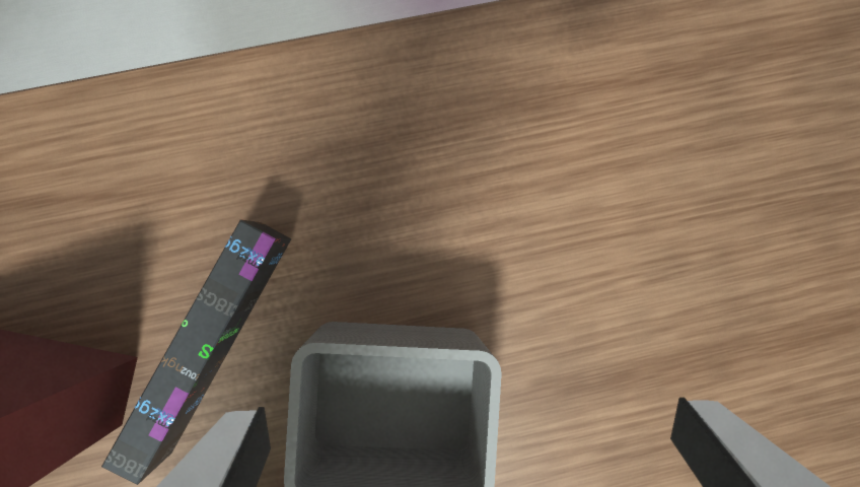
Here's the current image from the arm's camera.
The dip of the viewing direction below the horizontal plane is 87°.
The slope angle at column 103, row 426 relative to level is 90°.
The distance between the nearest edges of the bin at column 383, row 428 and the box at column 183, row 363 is 40 mm.
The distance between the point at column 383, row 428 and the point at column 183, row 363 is 118 mm.
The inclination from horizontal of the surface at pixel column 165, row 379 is 0°.
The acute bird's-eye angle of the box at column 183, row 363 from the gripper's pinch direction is 60°.
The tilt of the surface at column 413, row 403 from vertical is 90°.
